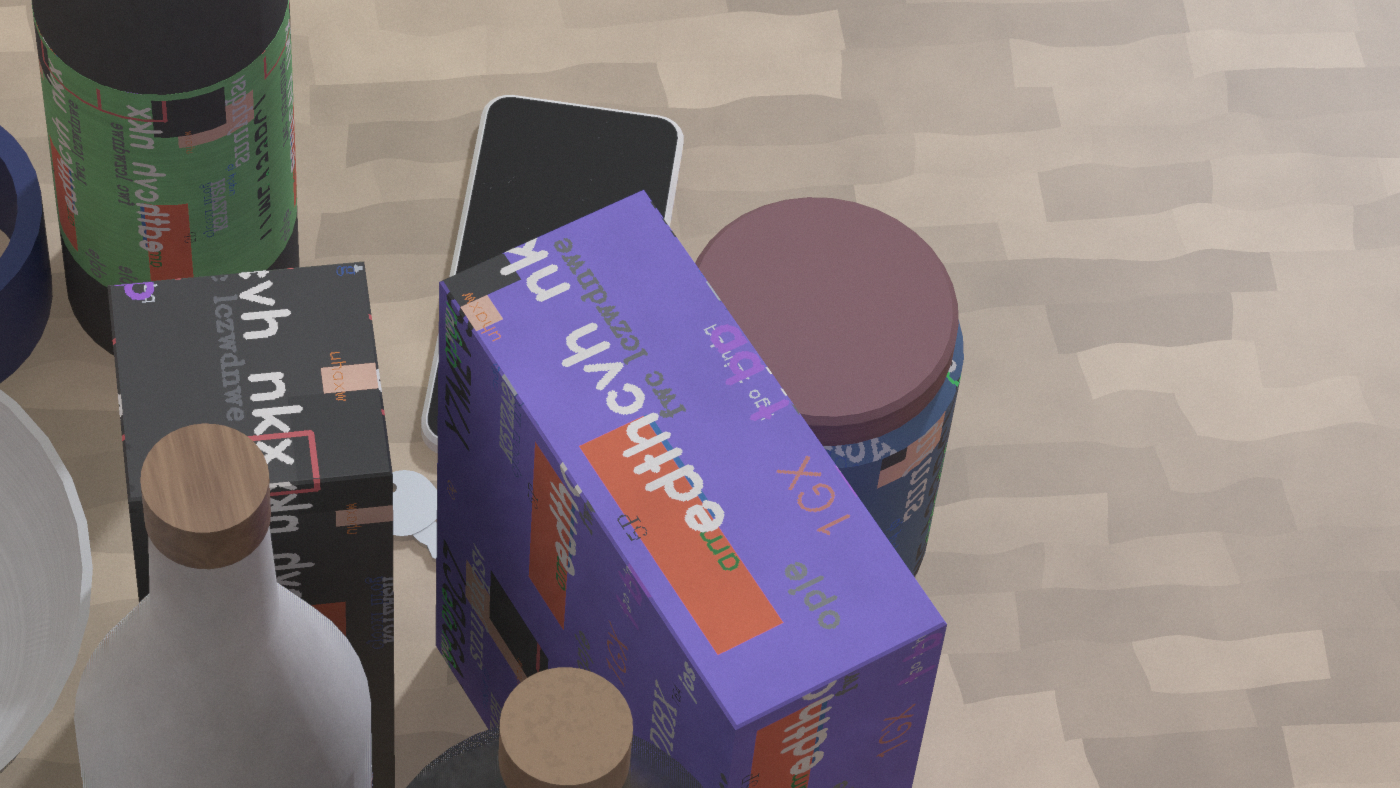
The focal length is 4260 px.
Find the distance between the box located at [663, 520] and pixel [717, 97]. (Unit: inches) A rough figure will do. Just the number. 14
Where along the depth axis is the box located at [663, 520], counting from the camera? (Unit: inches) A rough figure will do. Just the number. 44
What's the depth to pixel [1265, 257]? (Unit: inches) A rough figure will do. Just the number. 56
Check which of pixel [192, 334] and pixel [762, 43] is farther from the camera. pixel [762, 43]
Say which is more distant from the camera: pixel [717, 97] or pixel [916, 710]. pixel [717, 97]
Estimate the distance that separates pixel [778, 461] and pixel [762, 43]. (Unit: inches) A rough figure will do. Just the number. 14
